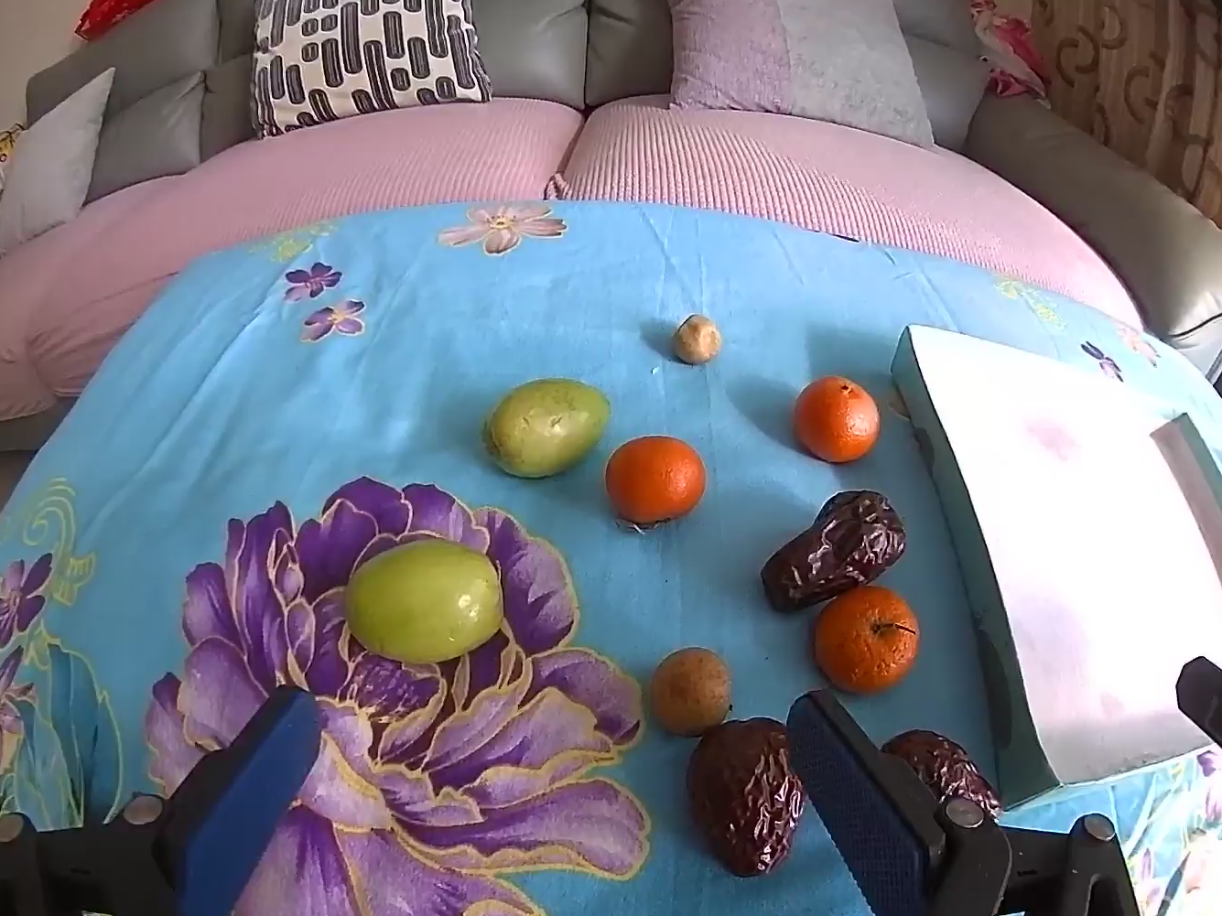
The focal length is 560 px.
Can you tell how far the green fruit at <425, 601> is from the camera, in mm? 162 millimeters
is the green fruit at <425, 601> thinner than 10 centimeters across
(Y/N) Y
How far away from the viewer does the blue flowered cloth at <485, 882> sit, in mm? 136 millimeters
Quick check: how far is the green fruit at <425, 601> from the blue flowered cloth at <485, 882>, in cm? 8.5 centimeters
